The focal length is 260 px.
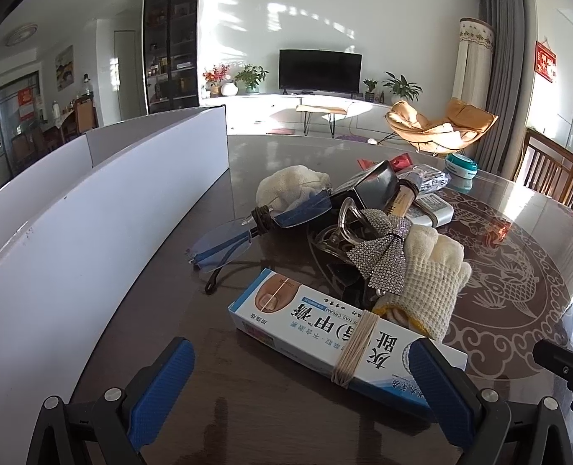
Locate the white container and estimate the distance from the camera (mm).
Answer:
[96,210], 141 mm

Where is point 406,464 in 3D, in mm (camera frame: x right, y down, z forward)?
(62, 118, 82)

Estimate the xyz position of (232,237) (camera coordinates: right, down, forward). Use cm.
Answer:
(-4.2, 0.4, 20.0)

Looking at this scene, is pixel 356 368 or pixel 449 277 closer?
pixel 356 368

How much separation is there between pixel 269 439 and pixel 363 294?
0.106m

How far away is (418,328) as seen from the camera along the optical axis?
127mm

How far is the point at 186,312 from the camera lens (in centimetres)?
17.5

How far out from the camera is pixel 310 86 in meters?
2.540

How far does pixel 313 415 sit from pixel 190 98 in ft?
11.102

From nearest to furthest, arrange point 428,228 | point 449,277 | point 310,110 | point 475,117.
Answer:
1. point 449,277
2. point 428,228
3. point 475,117
4. point 310,110

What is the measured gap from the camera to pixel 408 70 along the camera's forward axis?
2197 millimetres

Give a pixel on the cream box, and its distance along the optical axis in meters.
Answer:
[348,344], 0.119 meters

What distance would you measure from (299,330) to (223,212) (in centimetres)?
19.6

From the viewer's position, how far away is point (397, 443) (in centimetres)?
9.4

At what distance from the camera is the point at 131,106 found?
3484mm

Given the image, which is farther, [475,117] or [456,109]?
[456,109]

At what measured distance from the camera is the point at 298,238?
249 mm

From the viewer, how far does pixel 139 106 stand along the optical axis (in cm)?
347.6

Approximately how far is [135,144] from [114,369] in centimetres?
17.1
